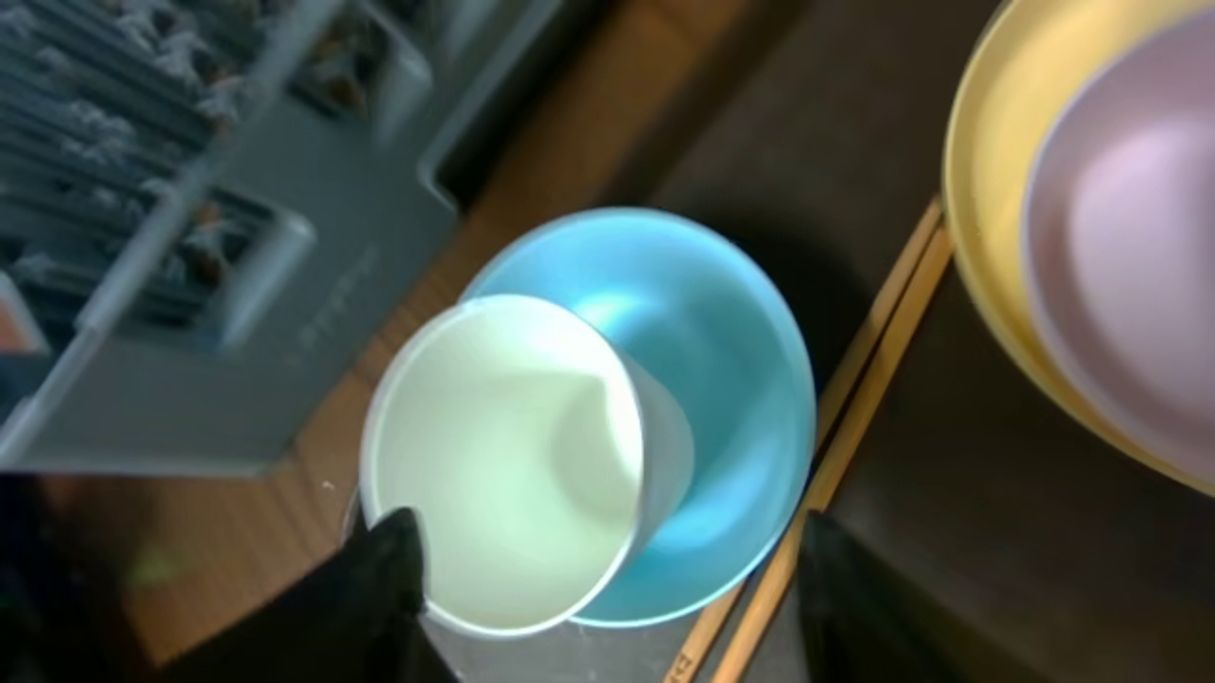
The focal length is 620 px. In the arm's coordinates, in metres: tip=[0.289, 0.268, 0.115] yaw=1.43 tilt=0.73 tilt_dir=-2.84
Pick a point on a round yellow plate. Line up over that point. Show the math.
Round yellow plate: at (1052, 38)
Spot straight below the gripper: (725, 519)
Error right in the picture: about 0.105 m
Error up in the picture: about 0.143 m
Picture right, in the arm's axes = (cos(yaw), sin(yaw)) = (cos(1.43), sin(1.43)) = (0.140, 0.990)
Picture up, in the arm's axes = (-sin(yaw), cos(yaw)) = (-0.990, 0.140)
Move = error right * picture right + error up * picture up = 0.105 * (0.140, 0.990) + 0.143 * (-0.990, 0.140) = (-0.127, 0.124) m
Target = tip + move = (0.289, 0.268) + (-0.127, 0.124) = (0.162, 0.392) m
Length of the move = sqrt((-0.127)^2 + 0.124^2) = 0.177 m
Lined up before moving (within 0.02 m)? 0.177 >= 0.02, so no
